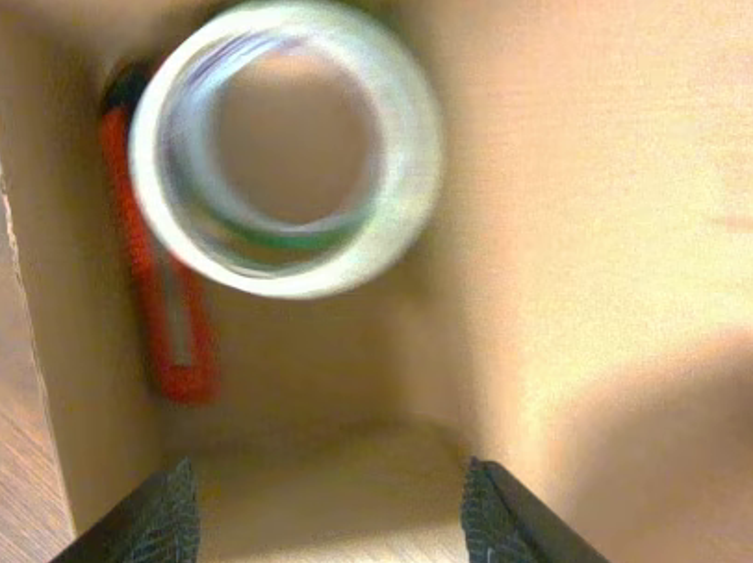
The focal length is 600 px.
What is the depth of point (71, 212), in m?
0.215
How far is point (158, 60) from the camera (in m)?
0.253
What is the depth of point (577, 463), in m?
0.198
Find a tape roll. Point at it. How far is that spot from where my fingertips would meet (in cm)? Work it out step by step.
Where the fingertips would meet: at (333, 490), depth ≈ 9.5 cm
Tape roll: at (325, 26), depth ≈ 19.3 cm
Forward = object depth − fingertip depth = 19.3 − 9.5 = 9.8 cm
Right of the fingertips ≈ -0.3 cm
Down from the fingertips ≈ -11.3 cm
Straight-line distance = √(forward² + right² + down²) = √(9.8² + (-0.3)² + (-11.3)²) = 15.0 cm
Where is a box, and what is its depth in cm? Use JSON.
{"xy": [609, 336], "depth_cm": 19.7}
